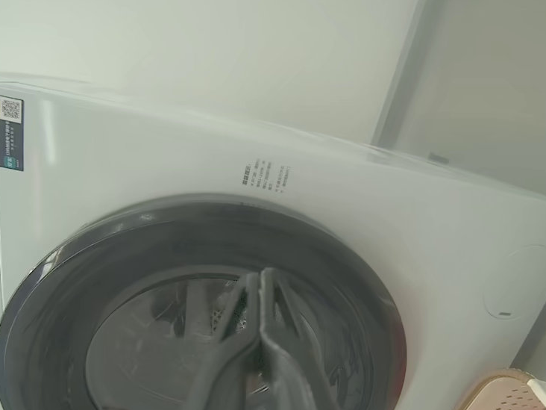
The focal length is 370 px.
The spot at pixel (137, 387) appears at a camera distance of 18.0 inches.
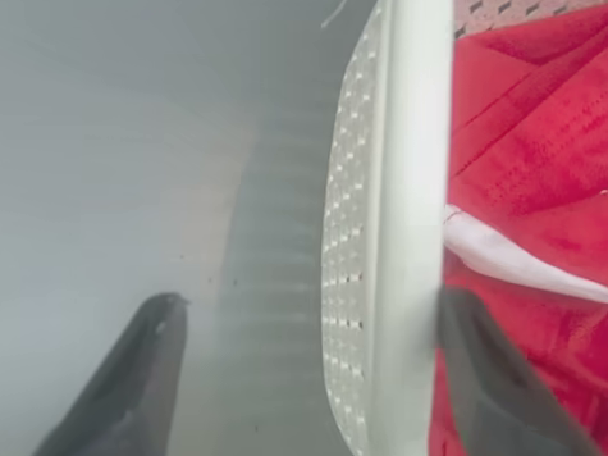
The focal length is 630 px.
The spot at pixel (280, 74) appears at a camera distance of 10.9 inches.
